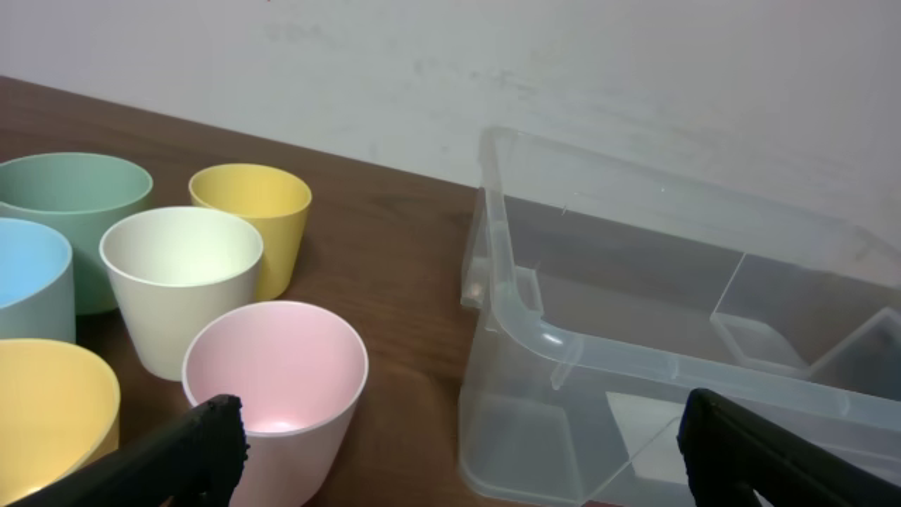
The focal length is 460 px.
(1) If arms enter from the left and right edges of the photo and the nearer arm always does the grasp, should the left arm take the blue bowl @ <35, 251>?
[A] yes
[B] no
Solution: A
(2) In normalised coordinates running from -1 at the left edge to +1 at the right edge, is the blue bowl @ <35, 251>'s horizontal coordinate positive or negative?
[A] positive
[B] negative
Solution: B
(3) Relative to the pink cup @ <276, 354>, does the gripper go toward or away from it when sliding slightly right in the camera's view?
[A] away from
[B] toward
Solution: A
